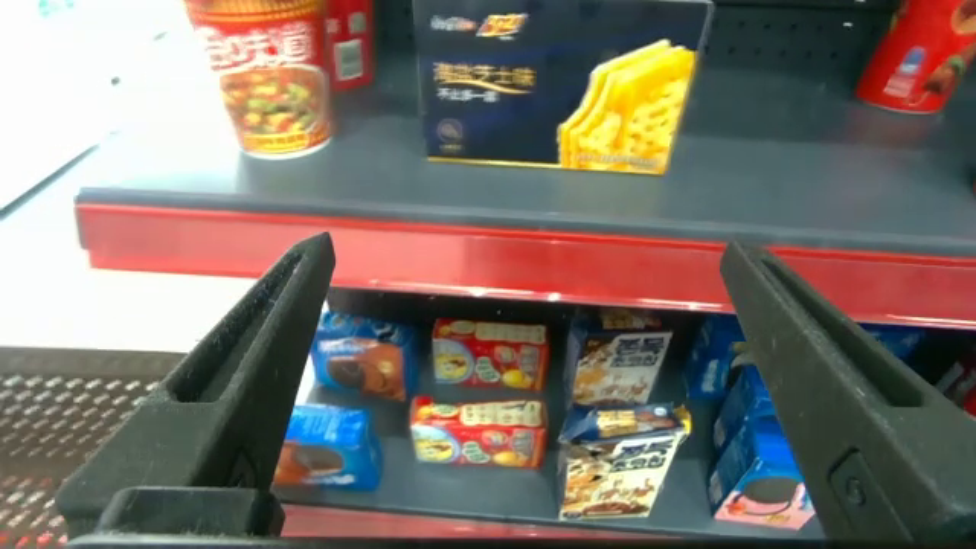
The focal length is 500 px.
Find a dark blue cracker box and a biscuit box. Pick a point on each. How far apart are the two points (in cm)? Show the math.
Dark blue cracker box: at (330, 458), depth ≈ 51.7 cm
Biscuit box: at (557, 75), depth ≈ 27.8 cm
Offset across the image ≈ 36.0 cm
Depth offset = 51.7 - 27.8 = 23.9 cm
Total distance = √(offset across the image² + depth offset²) = √(36.0² + 23.9²) = 43.2 cm
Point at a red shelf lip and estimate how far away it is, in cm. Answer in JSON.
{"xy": [401, 256], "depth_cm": 27.8}
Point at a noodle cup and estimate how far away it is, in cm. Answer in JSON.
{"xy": [263, 35], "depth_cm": 27.1}
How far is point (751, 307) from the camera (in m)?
0.113
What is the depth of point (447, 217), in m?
0.274
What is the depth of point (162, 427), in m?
0.072
